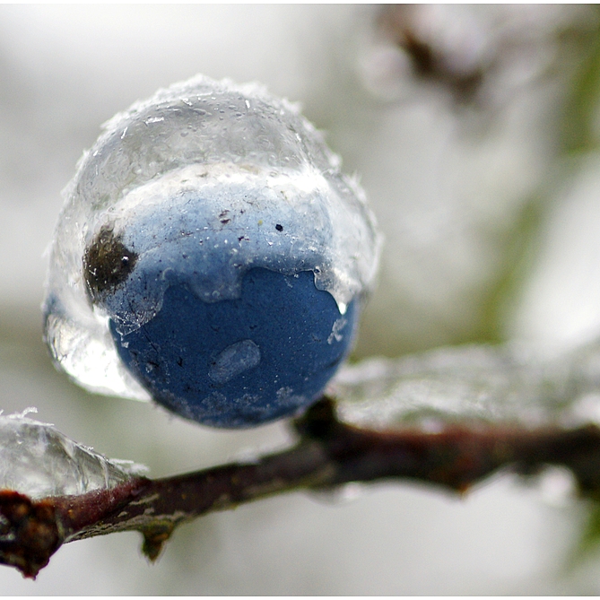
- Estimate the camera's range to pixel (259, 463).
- 59mm
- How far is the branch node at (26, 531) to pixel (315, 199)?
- 21mm
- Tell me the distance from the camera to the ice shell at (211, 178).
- 55mm
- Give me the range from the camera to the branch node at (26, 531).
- 49mm
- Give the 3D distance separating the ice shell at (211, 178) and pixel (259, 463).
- 15mm
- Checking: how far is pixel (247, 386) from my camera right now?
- 57mm
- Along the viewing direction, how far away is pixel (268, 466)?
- 59mm
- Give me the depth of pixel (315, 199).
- 56mm
